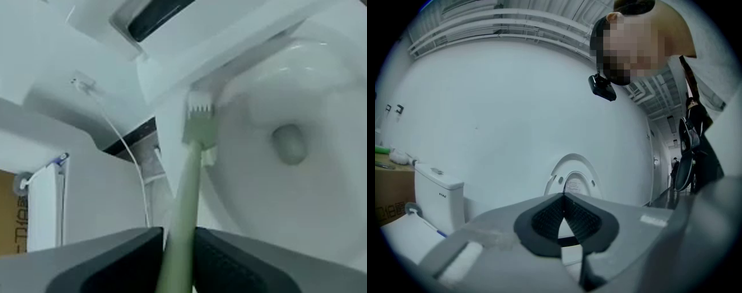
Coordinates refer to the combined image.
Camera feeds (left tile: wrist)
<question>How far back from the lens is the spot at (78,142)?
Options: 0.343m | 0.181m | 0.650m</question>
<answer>0.650m</answer>
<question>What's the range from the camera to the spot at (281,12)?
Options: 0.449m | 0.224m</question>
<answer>0.224m</answer>
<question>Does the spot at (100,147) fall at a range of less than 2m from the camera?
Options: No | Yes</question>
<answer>Yes</answer>
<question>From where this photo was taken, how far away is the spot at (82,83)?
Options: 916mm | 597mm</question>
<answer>597mm</answer>
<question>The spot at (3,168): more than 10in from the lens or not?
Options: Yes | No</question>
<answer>Yes</answer>
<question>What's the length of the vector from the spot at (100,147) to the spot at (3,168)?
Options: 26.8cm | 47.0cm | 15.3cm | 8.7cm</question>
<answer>47.0cm</answer>
